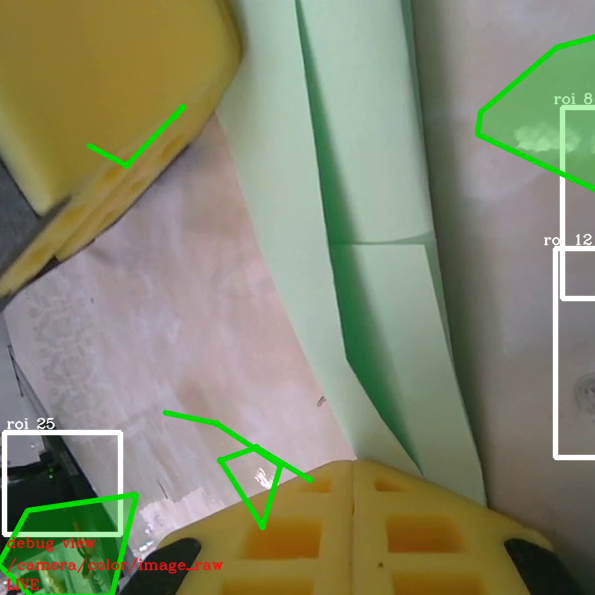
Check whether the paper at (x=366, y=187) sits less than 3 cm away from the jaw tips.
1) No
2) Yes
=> 1
